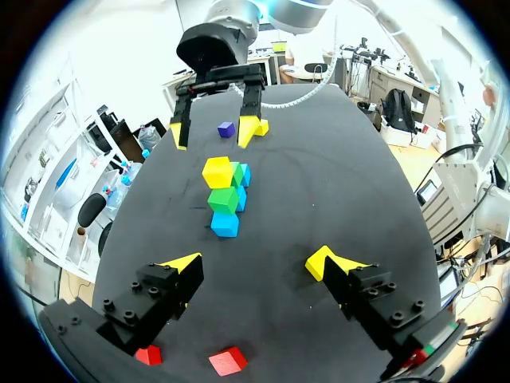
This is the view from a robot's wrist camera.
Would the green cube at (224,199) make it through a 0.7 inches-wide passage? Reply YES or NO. NO.
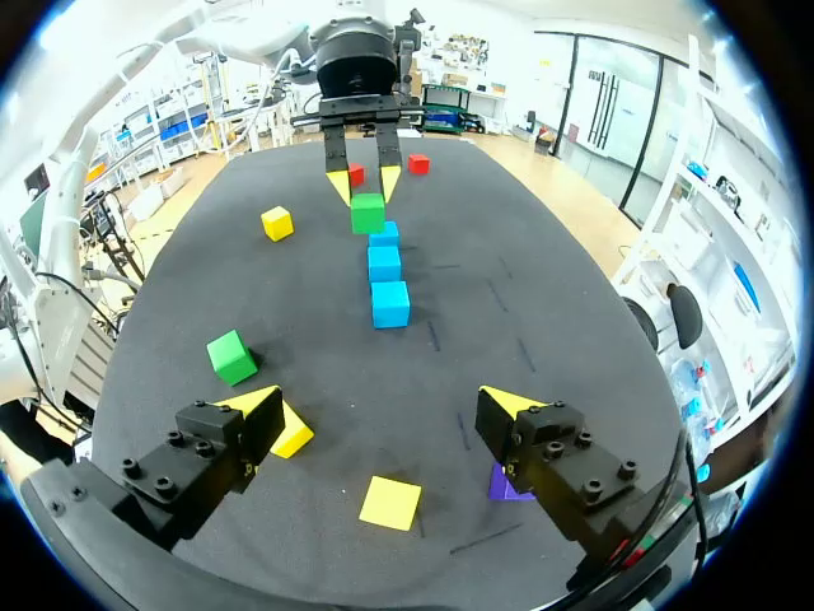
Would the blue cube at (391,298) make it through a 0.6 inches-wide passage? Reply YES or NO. NO.
